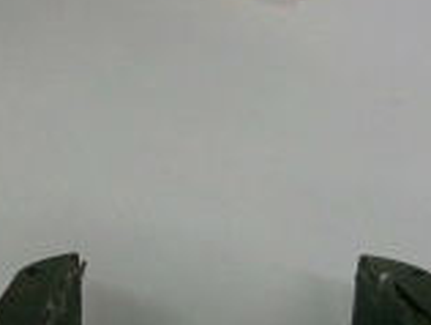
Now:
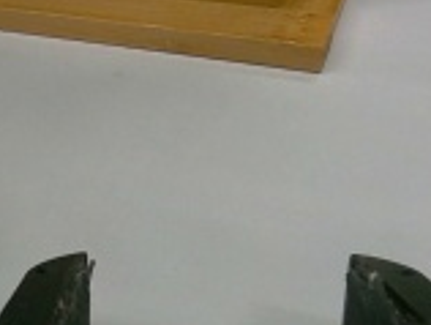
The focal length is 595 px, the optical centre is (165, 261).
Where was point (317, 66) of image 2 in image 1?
out of view
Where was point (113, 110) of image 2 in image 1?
[58, 23]
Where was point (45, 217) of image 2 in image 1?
out of view
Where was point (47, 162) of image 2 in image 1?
out of view
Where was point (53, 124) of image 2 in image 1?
out of view
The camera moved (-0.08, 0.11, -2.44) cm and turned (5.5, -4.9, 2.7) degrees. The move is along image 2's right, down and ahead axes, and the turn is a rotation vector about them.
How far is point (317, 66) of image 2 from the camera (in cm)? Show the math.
In image 1: out of view, so can't triangulate
Depth ~ 19.3 cm
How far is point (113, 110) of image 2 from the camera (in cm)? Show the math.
In image 1: (58, 23)
Lens distortion: small
Without the rotation = (58, 23) rotated by (-5.5, 4.9, -2.7) degrees = (103, 93)
Disparity in y = 93 - 110 = -17 px
Pixels from centre = 93 - 261 = -168 px
Depth = (focal length * move down - pixels from centre * move ahead) / disparity = (595 * 0.11 - (-168) * (-2.44)) / (-17) = (65.45 - 409.92) / (-17) = -344.47 / (-17) = 20.3 cm
